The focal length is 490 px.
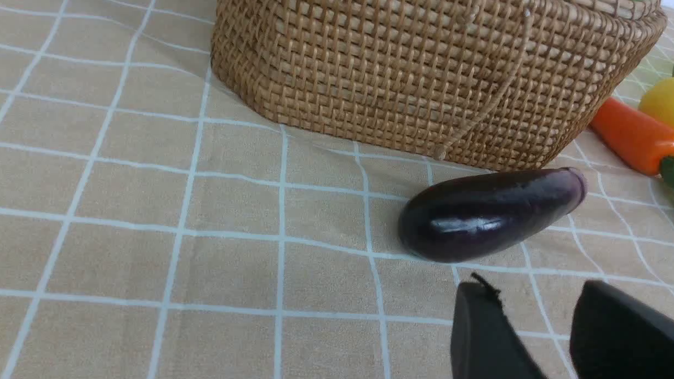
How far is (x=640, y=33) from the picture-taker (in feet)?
0.88

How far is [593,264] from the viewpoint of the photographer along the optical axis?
321 millimetres

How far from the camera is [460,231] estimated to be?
0.25 m

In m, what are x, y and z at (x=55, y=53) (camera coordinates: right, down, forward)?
(-0.176, -0.085, 0.313)

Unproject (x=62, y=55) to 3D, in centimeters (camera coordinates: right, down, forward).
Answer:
(-17.1, -8.4, 31.3)

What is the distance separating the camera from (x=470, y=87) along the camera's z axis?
27.9cm

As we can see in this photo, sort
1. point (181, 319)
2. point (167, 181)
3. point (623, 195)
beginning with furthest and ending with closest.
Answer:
point (623, 195) → point (167, 181) → point (181, 319)

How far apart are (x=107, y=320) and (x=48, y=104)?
0.472 ft

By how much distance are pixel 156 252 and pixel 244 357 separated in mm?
66

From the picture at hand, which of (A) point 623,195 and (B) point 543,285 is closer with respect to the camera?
(B) point 543,285

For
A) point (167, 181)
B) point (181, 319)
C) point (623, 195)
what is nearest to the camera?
point (181, 319)

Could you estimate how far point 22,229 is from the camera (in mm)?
222

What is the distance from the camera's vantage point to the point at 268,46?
0.914 feet

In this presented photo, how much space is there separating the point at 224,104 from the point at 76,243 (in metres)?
0.14

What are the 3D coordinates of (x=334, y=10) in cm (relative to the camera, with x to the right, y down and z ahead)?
(-0.1, -9.1, 25.2)

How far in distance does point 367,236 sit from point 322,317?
0.06 meters

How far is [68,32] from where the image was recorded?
0.33m

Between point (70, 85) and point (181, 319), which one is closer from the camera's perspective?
point (181, 319)

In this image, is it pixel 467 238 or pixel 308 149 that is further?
pixel 308 149

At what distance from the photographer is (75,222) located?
0.763 ft

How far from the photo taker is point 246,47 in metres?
0.29

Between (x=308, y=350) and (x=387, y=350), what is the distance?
0.126 ft

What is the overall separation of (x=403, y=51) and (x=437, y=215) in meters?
0.09
